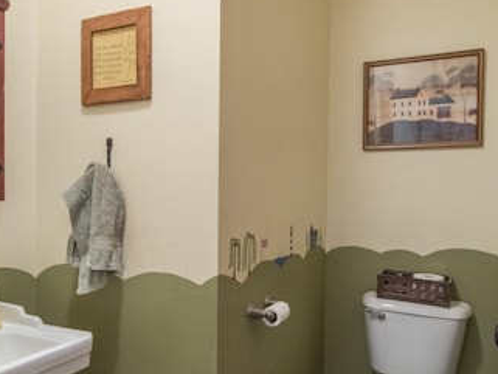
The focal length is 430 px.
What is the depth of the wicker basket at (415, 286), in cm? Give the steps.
Edges: (376, 281), (454, 292)
Real size ≈ 36.3 cm
Size in pixels = √((454 − 376)² + (292 − 281)²) = 79 px
Depth = focal length × real size / size in pixels = 430 × 36.3 / 79 = 197.6 cm
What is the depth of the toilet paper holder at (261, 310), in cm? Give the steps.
Edges: (246, 315), (276, 315)
Real size ≈ 10.4 cm
Size in pixels = 276 − 246 = 30 px
Depth = focal length × real size / size in pixels = 430 × 10.4 / 30 = 149.1 cm
